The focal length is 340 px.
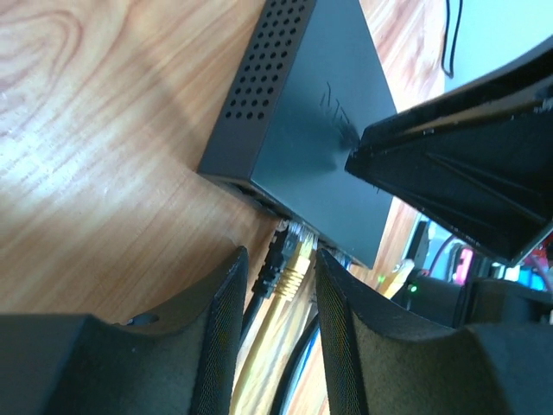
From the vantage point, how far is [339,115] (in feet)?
0.501

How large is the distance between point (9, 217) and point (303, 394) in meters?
0.224

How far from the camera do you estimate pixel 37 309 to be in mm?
86

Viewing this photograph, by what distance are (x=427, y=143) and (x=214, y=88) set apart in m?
0.085

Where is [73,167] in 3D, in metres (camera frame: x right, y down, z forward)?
(-0.054, -0.011, 0.087)

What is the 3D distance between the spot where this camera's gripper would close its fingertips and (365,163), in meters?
0.057

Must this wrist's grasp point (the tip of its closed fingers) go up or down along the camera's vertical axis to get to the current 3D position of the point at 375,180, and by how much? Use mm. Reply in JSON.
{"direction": "up", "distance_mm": 34}

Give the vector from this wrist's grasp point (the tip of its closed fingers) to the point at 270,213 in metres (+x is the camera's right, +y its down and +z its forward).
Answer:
(-0.004, -0.019, 0.006)

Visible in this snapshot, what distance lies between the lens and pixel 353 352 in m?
0.068

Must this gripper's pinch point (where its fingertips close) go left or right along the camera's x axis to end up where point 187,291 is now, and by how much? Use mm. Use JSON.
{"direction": "left", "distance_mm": 25}

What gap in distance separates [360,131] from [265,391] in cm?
15.4

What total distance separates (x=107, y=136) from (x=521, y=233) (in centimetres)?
14.9

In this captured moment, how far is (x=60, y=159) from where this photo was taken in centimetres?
8.4

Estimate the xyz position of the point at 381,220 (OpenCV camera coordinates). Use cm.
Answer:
(6.8, 0.7, 23.2)

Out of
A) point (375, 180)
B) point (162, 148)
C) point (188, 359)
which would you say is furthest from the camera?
point (375, 180)

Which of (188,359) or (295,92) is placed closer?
(188,359)

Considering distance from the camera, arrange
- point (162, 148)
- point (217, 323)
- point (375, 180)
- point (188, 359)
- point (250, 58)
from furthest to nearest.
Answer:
point (375, 180)
point (250, 58)
point (162, 148)
point (217, 323)
point (188, 359)

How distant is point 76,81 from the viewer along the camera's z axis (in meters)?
0.084

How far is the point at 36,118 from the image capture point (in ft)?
0.258

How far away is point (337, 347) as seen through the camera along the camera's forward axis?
0.285 ft

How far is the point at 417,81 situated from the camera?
0.335 m

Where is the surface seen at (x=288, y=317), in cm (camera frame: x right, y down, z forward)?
(0.3, 6.4, 19.9)

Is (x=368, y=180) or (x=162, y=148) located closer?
(x=162, y=148)

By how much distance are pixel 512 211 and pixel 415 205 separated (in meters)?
0.037

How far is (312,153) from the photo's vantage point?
5.46 inches

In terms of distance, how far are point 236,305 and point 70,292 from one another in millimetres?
49

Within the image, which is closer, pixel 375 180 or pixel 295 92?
pixel 295 92
